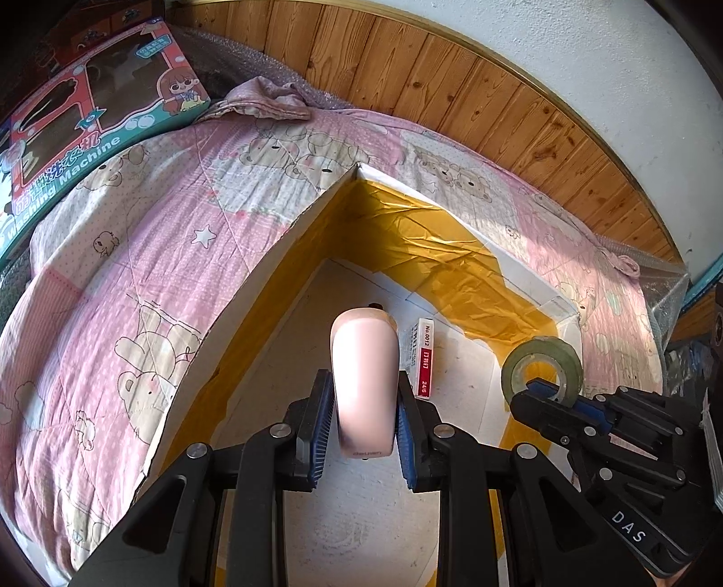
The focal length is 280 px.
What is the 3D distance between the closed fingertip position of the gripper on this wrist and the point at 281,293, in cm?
8.8

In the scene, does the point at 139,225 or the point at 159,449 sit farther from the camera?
the point at 139,225

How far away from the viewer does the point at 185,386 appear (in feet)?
0.32

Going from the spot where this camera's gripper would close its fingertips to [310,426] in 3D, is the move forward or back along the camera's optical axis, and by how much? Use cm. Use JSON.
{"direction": "back", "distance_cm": 4.8}

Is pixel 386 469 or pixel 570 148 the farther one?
pixel 570 148

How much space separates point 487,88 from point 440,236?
0.41 meters

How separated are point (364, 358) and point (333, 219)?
0.14 m

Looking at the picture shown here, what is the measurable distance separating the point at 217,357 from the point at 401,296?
0.19 m

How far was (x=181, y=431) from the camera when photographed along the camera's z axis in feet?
0.36

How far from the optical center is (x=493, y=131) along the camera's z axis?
0.42 meters

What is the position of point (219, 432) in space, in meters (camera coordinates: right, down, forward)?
(-0.109, 0.097, 0.177)

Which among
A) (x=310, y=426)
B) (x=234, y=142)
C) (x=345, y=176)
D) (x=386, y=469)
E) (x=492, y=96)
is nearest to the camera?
(x=310, y=426)

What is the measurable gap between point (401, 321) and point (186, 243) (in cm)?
23.6

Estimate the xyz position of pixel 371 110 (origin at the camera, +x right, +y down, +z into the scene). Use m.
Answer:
(0.019, -0.368, 0.430)

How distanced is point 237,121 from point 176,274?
0.27 meters

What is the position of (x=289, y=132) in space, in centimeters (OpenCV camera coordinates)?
(-11.1, -26.8, 36.0)

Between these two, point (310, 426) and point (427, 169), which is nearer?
point (310, 426)

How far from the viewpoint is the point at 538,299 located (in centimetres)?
20.1

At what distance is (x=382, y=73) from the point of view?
36.7 centimetres

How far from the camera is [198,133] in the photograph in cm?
27.9

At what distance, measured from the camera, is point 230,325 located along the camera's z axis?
12.6cm

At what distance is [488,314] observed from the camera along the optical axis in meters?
0.24

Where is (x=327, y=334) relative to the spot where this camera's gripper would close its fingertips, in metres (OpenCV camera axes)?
(-0.029, -0.010, 0.113)

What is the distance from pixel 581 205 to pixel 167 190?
2.722 feet

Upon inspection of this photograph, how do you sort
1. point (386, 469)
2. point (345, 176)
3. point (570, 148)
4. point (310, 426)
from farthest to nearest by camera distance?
point (570, 148) → point (386, 469) → point (345, 176) → point (310, 426)

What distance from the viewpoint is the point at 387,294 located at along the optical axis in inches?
10.63

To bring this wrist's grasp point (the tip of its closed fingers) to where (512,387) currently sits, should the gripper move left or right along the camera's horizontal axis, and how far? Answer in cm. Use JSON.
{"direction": "right", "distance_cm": 8.4}
